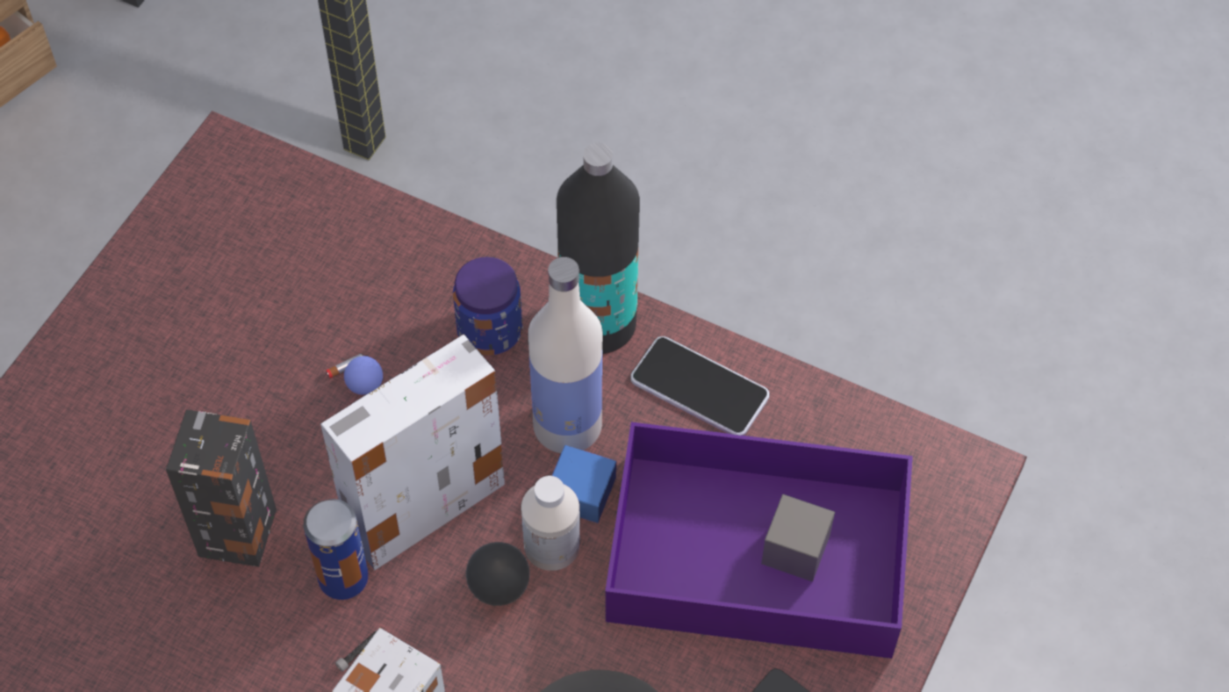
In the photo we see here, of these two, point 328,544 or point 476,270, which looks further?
point 476,270

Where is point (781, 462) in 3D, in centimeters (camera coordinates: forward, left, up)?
(215.5, -18.0, -12.5)

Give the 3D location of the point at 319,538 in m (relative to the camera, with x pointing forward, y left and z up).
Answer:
(1.992, 0.293, -0.192)

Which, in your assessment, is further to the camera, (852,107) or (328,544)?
(852,107)

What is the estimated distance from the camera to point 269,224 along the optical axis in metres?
2.36

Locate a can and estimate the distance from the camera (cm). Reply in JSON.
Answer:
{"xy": [336, 549], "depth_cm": 200.1}

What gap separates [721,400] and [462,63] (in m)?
1.66

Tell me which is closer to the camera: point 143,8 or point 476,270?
point 476,270

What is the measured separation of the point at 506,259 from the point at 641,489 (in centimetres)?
34.2

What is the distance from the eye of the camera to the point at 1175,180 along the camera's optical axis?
3592mm

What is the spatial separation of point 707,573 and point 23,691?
0.72 metres

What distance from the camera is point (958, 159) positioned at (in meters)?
3.61

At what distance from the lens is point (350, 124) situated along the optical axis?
3531 millimetres

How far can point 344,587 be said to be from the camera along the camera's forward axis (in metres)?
2.08

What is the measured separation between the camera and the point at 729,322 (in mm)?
3423

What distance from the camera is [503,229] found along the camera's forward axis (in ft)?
11.56

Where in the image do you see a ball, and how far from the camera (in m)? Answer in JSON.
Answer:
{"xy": [362, 375], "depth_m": 2.204}

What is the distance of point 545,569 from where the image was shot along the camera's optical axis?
212.2cm

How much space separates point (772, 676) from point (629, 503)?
0.818 feet
